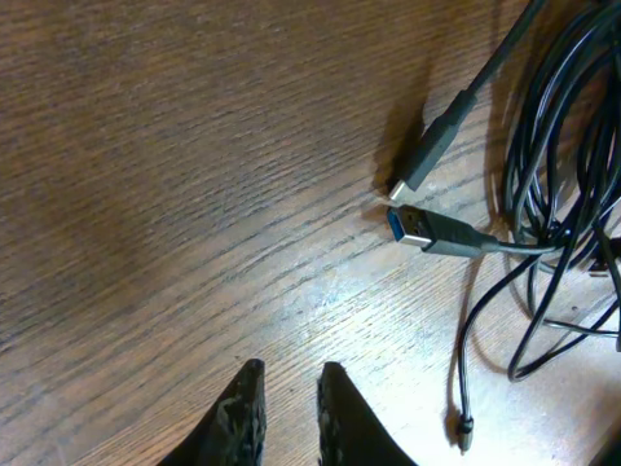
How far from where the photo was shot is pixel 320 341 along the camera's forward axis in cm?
14.5

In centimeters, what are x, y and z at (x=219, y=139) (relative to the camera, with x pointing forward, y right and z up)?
(10.6, -2.3, 2.4)

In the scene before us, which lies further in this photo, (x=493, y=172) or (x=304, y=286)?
(x=493, y=172)

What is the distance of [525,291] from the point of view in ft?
0.70

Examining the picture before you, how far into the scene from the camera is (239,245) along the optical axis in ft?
0.39

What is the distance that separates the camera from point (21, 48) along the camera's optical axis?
7.9 cm

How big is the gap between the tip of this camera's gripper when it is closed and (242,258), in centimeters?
3.9

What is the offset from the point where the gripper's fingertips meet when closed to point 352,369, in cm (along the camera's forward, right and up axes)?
(6.3, 1.8, -1.7)

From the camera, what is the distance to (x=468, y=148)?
0.16 meters

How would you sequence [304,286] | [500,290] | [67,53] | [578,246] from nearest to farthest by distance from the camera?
[67,53] < [304,286] < [500,290] < [578,246]

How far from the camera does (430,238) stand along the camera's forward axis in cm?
14.8

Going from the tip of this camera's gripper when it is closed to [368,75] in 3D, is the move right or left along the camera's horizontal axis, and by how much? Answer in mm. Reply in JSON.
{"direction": "right", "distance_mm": 20}

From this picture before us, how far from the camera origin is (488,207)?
177 millimetres

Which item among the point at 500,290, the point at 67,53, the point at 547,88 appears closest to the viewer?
the point at 67,53

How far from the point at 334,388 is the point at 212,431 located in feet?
0.08

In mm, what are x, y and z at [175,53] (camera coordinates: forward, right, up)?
(95, -31, 41)

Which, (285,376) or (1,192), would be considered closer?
(1,192)

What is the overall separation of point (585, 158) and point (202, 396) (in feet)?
0.66

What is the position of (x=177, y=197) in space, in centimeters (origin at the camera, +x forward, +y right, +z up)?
(10.4, -3.3, 0.9)

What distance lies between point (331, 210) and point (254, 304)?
37 mm

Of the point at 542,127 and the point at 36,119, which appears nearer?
the point at 36,119

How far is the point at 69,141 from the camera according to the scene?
88mm

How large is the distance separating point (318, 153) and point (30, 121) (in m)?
0.07

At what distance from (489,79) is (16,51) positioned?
146 millimetres

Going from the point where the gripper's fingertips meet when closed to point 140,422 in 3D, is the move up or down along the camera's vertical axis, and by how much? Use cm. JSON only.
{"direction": "down", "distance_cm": 1.9}

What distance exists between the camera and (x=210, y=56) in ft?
0.33
